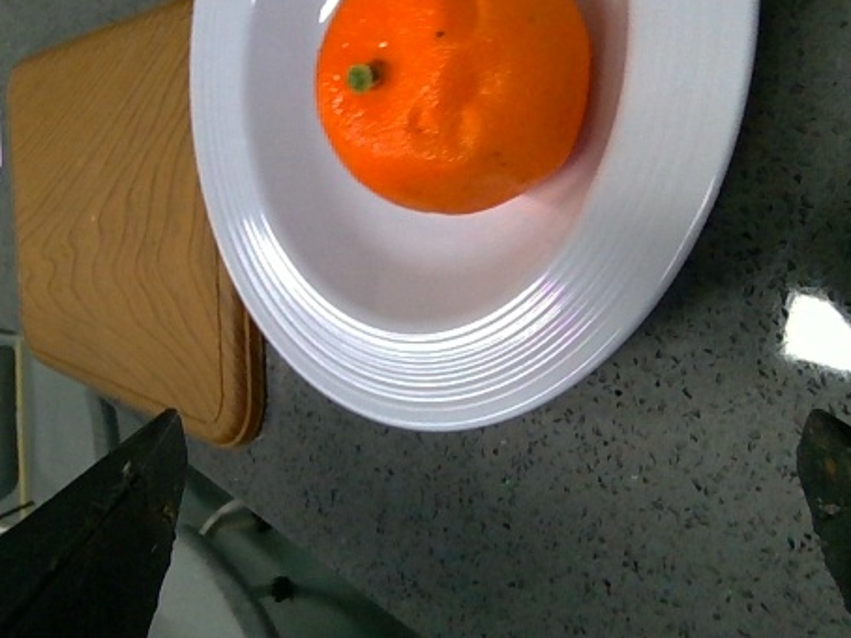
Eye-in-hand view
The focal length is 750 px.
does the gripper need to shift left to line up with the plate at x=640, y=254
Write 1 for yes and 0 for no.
0
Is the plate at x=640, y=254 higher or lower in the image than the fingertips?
higher
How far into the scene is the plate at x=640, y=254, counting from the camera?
168 mm
